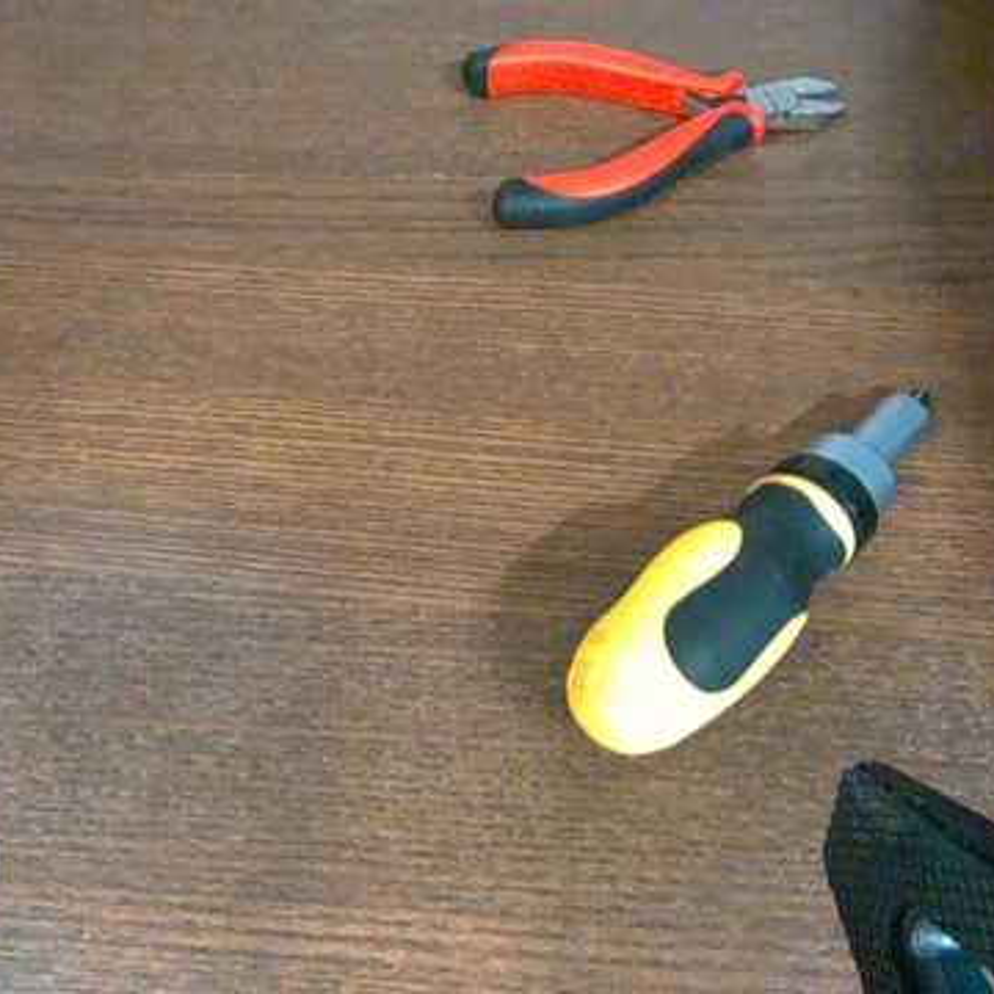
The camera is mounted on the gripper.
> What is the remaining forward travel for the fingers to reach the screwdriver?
About 7.4 cm.
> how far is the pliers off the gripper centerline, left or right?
Right 6.4 cm.
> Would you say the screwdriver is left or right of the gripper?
Right.
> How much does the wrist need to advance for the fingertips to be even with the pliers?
About 18.6 cm.
